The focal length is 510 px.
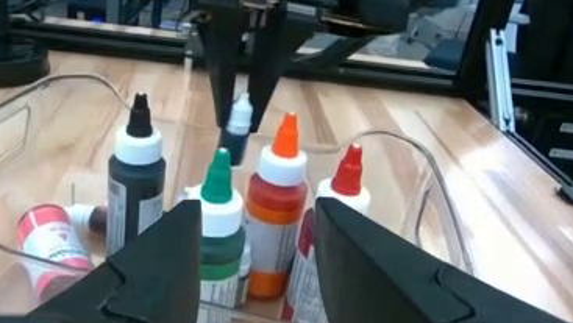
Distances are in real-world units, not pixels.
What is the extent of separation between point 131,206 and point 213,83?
0.300 ft

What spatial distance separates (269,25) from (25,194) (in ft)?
0.783

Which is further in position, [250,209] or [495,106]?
[495,106]

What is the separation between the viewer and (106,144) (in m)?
0.480

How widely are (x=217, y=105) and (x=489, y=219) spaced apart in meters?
0.299

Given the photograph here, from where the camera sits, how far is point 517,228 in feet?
1.587

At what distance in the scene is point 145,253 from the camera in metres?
0.077

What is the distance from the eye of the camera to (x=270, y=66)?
1.031ft

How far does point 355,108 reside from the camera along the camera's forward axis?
0.700 metres

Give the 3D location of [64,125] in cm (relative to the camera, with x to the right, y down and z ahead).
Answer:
(-23.2, -3.7, 50.1)

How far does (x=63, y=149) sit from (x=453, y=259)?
35.4 cm

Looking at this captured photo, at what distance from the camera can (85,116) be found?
529 millimetres

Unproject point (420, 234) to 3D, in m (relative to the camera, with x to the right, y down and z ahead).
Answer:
(0.109, 0.060, 0.442)

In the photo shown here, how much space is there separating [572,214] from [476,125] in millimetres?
223

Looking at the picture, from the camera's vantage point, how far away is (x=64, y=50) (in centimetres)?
70.4

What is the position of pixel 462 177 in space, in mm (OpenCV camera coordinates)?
(183, 15, 564)

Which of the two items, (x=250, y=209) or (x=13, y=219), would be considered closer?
(x=250, y=209)

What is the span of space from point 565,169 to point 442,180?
0.480 meters

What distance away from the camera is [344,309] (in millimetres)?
91

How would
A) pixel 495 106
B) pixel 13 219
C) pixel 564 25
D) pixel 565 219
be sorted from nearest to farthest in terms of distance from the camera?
pixel 13 219 → pixel 565 219 → pixel 495 106 → pixel 564 25

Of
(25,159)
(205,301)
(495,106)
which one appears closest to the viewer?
(205,301)

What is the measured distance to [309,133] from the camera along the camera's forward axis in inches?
23.50

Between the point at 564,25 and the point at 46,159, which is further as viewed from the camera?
the point at 564,25
